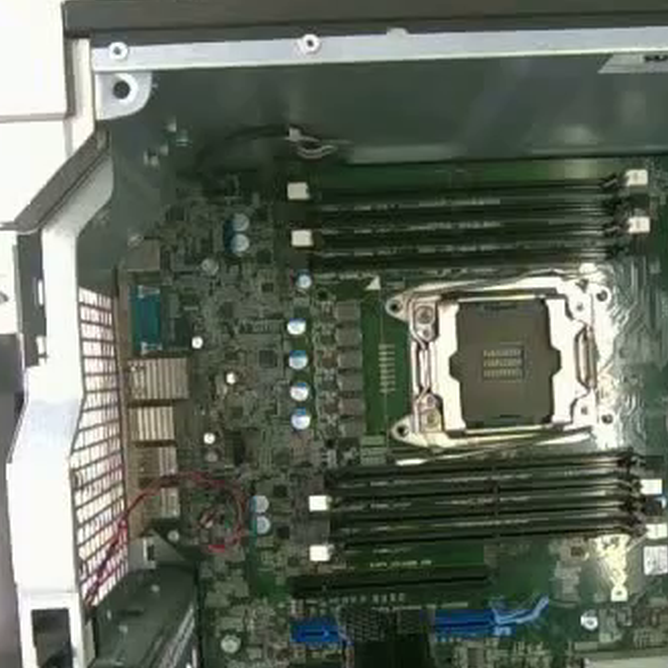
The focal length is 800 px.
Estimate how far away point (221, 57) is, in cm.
20.8
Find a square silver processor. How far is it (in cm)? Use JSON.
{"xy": [505, 357], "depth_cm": 35.9}
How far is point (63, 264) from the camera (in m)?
0.222
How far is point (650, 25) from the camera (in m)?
0.210
